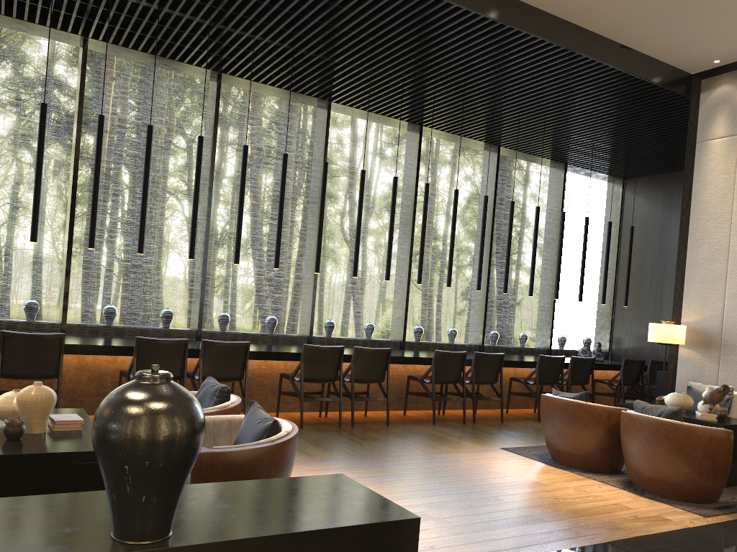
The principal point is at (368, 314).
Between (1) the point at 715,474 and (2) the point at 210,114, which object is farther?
(2) the point at 210,114

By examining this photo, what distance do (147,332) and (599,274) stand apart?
8189mm

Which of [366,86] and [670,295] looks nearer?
[366,86]

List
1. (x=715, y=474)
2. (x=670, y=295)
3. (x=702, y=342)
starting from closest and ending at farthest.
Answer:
(x=715, y=474) → (x=702, y=342) → (x=670, y=295)

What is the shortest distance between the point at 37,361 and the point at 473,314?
6.49m

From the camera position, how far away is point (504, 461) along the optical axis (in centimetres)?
553

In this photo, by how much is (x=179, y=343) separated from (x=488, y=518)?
3.15 meters

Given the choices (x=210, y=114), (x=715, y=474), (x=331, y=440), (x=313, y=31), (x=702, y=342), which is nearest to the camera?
(x=715, y=474)

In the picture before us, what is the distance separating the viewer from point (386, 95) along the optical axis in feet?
26.5

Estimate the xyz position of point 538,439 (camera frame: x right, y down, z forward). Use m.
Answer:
(1.78, 1.32, 6.68)

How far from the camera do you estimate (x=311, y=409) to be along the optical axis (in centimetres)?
723

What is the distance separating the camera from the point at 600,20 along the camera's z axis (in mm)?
6154

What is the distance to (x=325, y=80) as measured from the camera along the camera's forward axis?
771 centimetres

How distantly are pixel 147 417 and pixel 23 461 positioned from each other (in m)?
1.26

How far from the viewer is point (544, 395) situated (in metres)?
5.59

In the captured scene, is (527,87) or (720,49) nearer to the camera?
(720,49)

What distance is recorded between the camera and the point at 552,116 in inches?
331

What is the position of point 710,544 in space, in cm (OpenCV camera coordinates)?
(201, 136, 374)

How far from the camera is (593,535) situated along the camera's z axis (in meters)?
3.74

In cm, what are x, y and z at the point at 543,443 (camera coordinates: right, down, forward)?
(177, 132, 646)

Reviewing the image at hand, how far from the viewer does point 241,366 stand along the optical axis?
6021 millimetres

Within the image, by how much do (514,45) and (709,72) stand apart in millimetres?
2431

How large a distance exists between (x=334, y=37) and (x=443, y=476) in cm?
443
